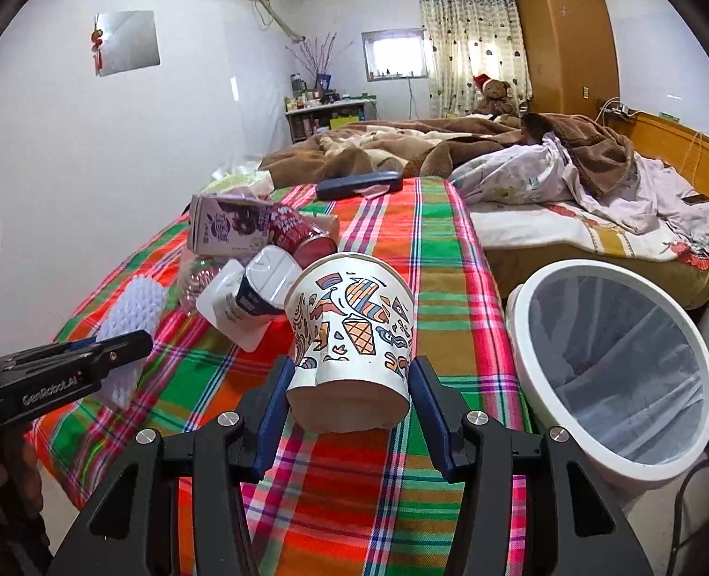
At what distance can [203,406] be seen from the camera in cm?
17.2

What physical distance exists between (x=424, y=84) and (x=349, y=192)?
7.975ft

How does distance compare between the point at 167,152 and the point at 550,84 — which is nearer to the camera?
the point at 167,152

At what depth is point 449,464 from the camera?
6.3cm

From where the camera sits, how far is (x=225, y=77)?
1.371 m

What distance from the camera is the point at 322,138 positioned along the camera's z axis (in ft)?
3.427

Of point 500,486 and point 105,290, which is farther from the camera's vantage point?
point 105,290

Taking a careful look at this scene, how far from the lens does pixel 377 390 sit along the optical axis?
9.5 centimetres

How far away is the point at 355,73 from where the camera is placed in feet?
7.049

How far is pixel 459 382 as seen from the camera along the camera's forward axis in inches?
6.65

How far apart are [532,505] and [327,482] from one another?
4.24 inches

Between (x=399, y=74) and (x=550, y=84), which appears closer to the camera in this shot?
(x=550, y=84)

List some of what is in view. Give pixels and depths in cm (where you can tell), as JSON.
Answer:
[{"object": "sleeve", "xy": [126, 323], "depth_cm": 15.6}, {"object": "white trash bin", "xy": [612, 361]}, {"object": "teddy bear", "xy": [493, 93], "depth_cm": 184.9}, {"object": "dark case", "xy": [360, 185], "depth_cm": 45.3}, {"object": "brown blanket", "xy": [402, 150], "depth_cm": 82.1}, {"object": "purple carton", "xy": [224, 225], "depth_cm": 21.9}]

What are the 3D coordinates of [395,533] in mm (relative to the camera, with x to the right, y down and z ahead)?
(21, 118, 101)

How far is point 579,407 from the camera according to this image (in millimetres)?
253

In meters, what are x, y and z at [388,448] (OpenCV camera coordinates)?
(0.019, 0.088, 0.141)

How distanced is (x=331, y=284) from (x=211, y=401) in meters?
0.130

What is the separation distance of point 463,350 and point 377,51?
2892 mm
